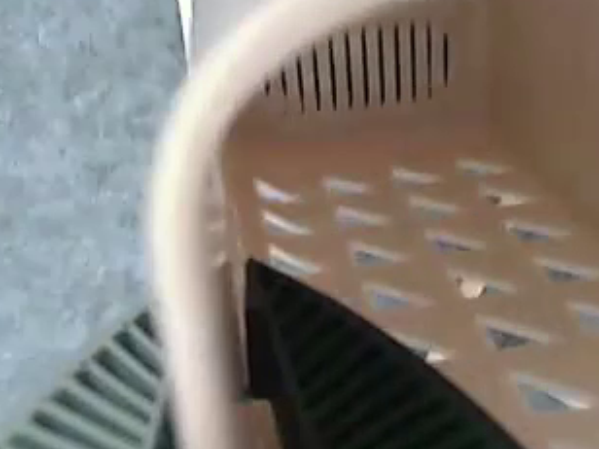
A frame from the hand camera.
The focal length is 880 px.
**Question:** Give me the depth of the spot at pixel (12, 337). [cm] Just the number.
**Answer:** 22.5

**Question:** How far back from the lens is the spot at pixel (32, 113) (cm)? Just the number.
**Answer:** 21.6

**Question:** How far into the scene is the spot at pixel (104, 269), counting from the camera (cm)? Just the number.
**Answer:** 22.3

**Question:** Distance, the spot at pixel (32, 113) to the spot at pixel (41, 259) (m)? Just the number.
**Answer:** 0.036

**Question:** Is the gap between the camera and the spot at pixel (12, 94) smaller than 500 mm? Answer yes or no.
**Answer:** Yes.

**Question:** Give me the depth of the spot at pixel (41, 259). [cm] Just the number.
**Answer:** 22.2

